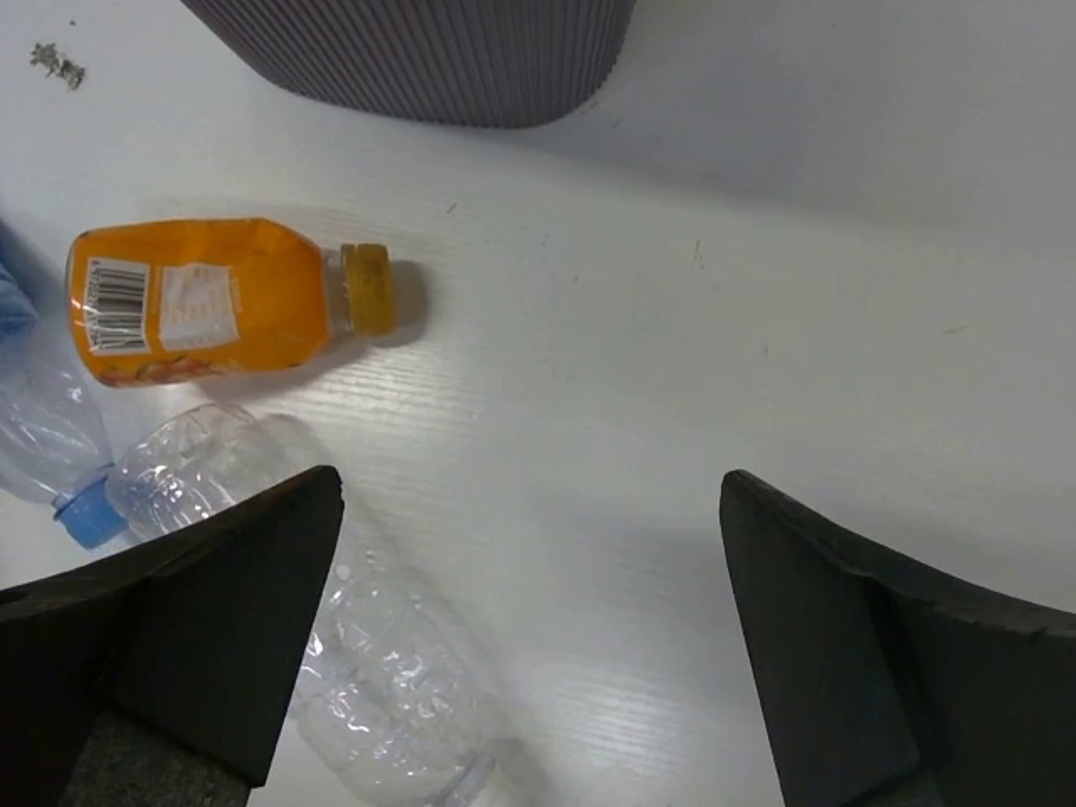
Operator: Determine the physical width of the orange bottle.
1: 13 centimetres
2: 26 centimetres
3: 6 centimetres
4: 52 centimetres
Robot: 3: 6 centimetres
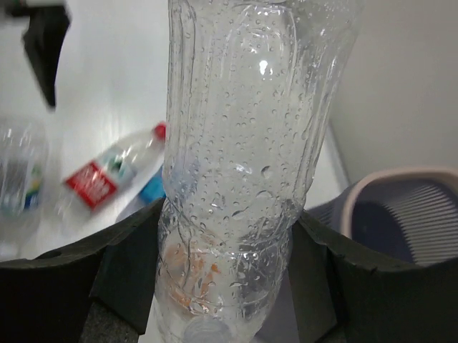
Operator: Determine the physical width of the red label.
1: 2 centimetres
2: 6 centimetres
3: 4 centimetres
4: 9 centimetres
Robot: 2: 6 centimetres
